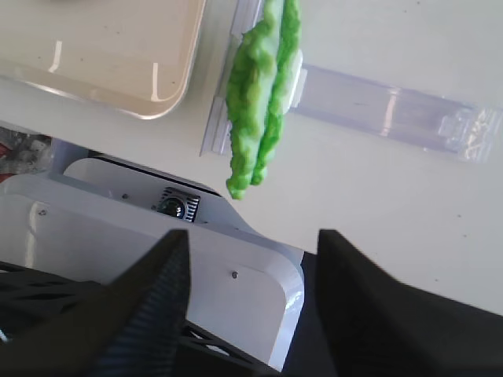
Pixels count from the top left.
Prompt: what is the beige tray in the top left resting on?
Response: it's resting on a white surface.

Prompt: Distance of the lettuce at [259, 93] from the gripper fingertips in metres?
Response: 0.063 meters.

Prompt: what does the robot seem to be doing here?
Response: probably handling a leafy green item

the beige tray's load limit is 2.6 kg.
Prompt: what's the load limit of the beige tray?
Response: the beige tray's load limit is 2.6 kg.

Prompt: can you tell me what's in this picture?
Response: a wrist camera view of dark gripper fingers over a white surface with a frilly green leafy item, a beige tray and a clear plastic strip, next to a white bin-like object.

